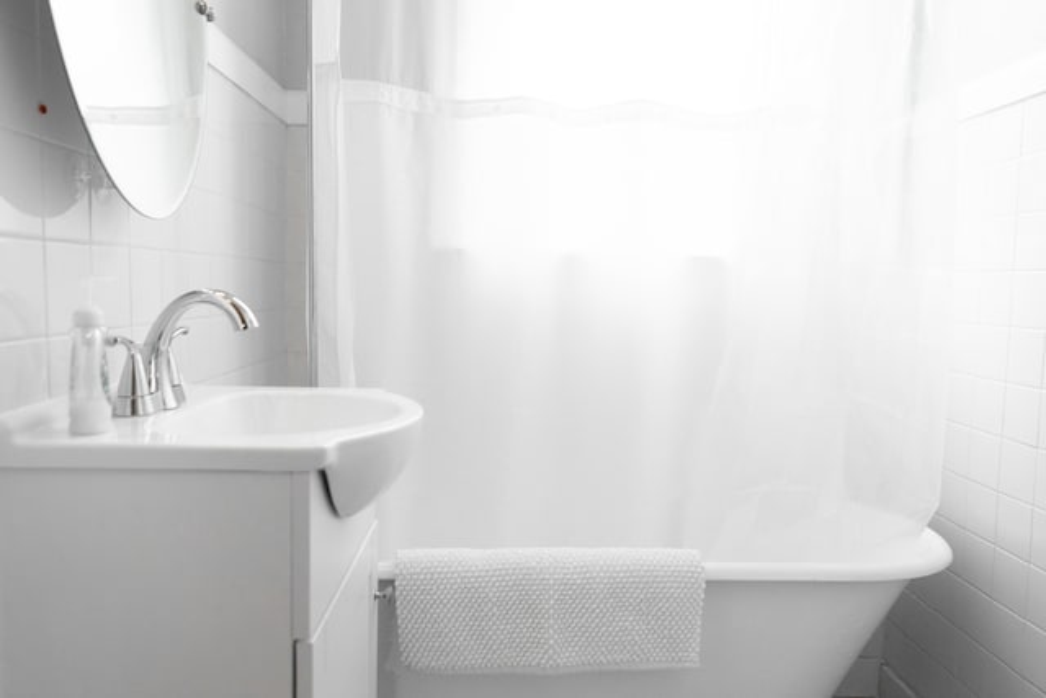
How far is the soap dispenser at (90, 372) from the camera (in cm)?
101.2
